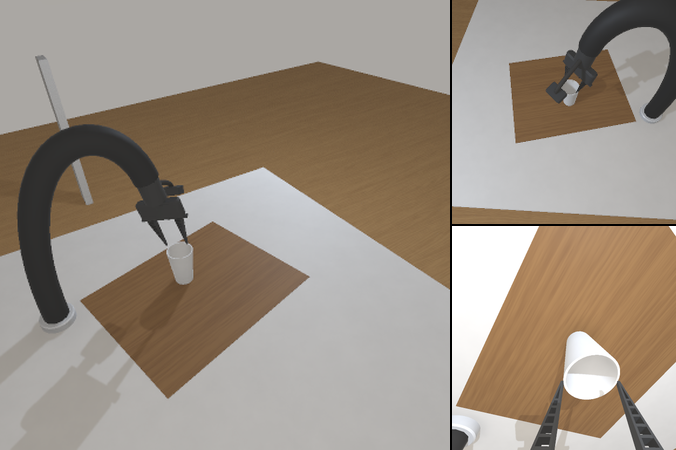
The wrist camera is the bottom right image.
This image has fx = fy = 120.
### Along the gripper's pointing direction, how far is the fingertip plane from the cup seen at x=589, y=369?
Something like 6.4 cm.

